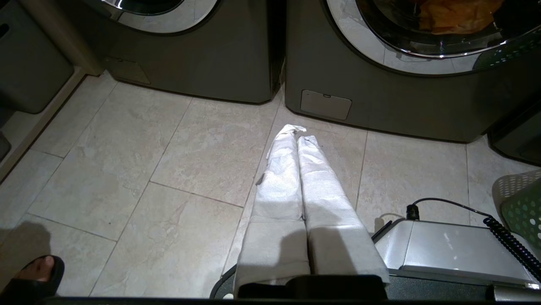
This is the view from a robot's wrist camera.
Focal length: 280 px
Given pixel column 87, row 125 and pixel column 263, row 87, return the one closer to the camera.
pixel column 263, row 87
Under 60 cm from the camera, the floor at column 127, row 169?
no
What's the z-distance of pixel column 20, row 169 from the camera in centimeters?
119.7 cm
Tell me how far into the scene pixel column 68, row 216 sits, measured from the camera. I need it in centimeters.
106.5 cm
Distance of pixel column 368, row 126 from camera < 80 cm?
no
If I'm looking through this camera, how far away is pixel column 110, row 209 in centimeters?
105.3 cm
